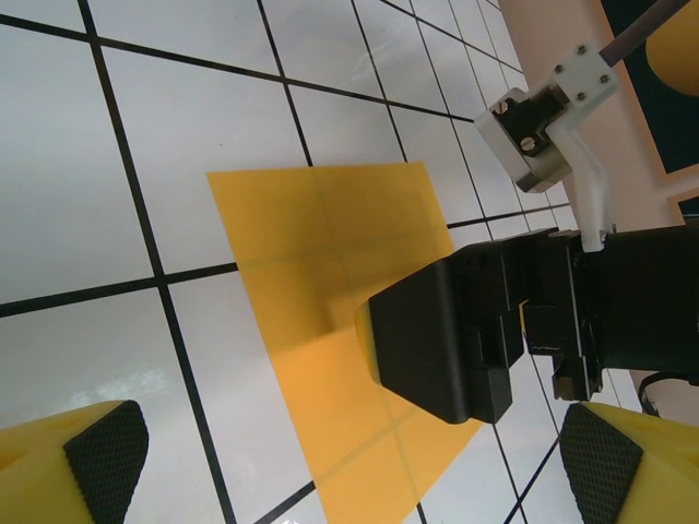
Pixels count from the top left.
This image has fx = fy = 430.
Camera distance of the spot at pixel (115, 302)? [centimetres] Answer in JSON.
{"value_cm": 14.9}
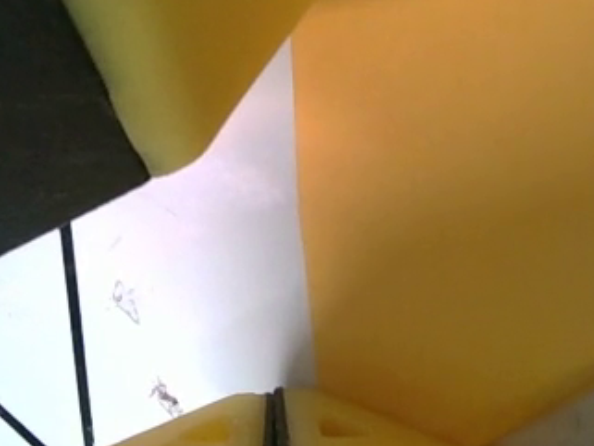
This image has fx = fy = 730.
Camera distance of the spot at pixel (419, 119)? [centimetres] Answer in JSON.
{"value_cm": 7.0}
